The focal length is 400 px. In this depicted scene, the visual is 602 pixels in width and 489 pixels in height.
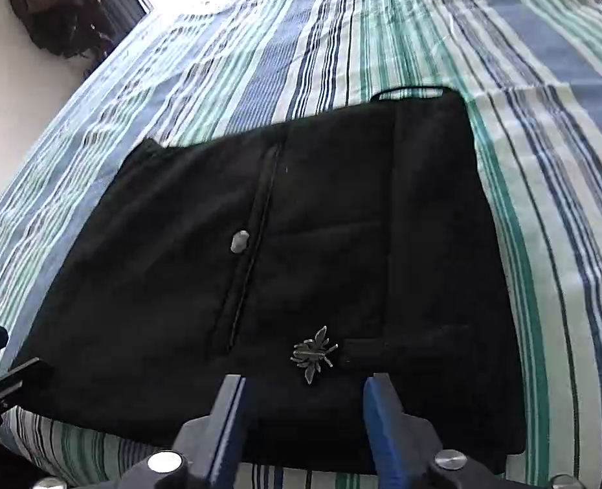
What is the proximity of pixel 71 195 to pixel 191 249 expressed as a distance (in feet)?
1.24

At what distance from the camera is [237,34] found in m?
0.63

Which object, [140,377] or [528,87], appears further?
[528,87]

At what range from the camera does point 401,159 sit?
0.600 ft

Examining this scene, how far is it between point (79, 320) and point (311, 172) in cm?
16.8

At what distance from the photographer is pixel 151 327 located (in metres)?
0.19

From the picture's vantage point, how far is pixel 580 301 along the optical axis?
161mm

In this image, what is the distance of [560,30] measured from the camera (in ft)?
1.11

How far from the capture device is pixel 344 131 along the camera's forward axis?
0.21m

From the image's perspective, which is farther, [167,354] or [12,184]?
[12,184]

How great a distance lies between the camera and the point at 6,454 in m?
0.28

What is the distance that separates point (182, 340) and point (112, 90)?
0.76 m

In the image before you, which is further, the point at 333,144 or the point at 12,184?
the point at 12,184

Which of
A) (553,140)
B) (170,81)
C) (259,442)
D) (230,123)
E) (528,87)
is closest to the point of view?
(259,442)

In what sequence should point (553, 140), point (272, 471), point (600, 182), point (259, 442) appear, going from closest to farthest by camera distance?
1. point (259, 442)
2. point (272, 471)
3. point (600, 182)
4. point (553, 140)

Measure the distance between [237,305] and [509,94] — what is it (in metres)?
0.27

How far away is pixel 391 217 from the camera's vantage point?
16.9 cm

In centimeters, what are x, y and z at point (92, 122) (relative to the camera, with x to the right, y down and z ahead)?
(-39.9, -24.4, 66.8)

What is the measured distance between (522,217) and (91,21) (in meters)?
2.70

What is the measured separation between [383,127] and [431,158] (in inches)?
1.43

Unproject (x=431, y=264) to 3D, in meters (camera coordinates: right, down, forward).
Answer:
(0.052, 0.007, 0.153)

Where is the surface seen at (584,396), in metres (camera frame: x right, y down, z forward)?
(0.127, 0.064, 0.134)

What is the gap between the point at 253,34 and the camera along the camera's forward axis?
603mm
